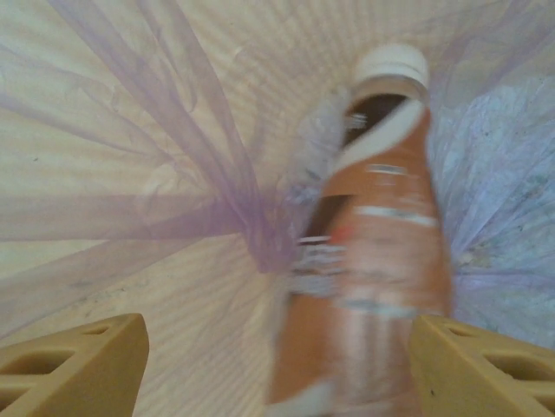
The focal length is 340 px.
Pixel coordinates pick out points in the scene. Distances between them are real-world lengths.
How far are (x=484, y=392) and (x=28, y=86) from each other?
33.6cm

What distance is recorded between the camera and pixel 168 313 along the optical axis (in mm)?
232

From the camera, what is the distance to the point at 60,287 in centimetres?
26.5

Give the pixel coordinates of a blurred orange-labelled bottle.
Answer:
[381,243]

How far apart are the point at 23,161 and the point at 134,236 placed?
0.406ft

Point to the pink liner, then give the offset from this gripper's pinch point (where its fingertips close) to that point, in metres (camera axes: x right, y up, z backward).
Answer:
[173,174], offset (-0.068, 0.055, -0.131)

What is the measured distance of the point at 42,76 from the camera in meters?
0.26

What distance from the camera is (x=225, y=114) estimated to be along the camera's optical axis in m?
0.21

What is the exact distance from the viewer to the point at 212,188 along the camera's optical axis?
21.5 centimetres

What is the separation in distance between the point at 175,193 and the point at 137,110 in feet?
0.21

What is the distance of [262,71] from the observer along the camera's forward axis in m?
0.20

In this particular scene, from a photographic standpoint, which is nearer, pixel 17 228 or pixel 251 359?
pixel 251 359

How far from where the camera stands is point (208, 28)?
21.1 centimetres

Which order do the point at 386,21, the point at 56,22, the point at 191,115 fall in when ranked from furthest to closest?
the point at 56,22
the point at 191,115
the point at 386,21

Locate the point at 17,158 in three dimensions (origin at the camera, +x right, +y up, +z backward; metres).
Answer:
(-0.209, 0.039, -0.275)

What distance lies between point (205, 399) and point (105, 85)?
226mm

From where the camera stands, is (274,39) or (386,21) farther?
(274,39)

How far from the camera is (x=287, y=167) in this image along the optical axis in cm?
19.9

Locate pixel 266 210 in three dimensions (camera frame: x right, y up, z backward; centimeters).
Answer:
(-0.5, -0.3, -20.4)
